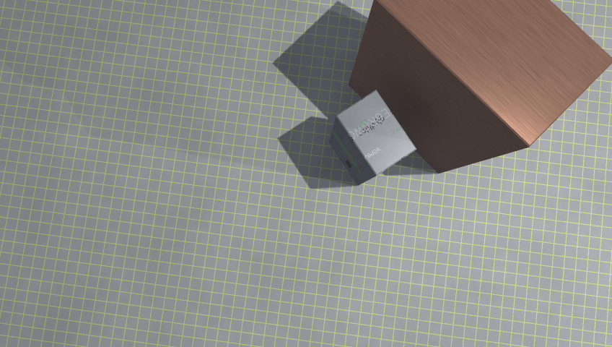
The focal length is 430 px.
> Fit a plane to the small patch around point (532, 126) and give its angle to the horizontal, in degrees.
0
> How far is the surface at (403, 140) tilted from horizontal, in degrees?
0
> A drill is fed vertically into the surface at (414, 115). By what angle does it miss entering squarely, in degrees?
90
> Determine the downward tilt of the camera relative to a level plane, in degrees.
85
